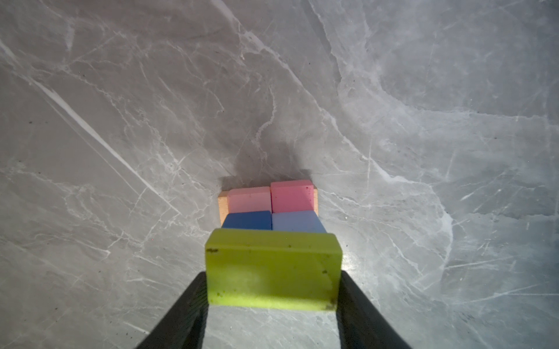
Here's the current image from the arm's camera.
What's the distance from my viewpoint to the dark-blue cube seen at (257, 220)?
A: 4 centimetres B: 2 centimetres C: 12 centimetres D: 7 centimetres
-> C
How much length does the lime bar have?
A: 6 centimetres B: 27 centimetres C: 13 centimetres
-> A
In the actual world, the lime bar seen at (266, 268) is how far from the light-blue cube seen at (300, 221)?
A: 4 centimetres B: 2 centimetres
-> A
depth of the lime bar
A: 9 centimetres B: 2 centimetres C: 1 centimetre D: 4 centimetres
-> A
